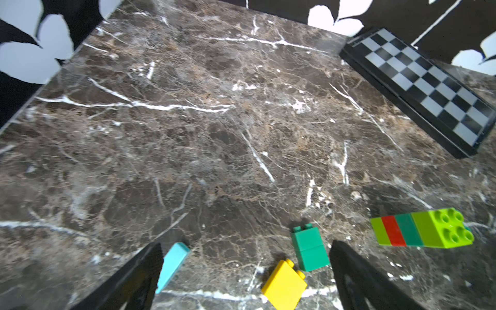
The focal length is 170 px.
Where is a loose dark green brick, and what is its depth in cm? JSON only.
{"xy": [310, 248], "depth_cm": 20.4}
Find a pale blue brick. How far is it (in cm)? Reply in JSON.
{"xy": [172, 264], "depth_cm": 16.7}
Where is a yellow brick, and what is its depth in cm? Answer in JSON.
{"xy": [284, 286], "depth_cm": 18.5}
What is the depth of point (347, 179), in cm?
26.4
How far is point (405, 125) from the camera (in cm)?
32.5
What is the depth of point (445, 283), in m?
0.221
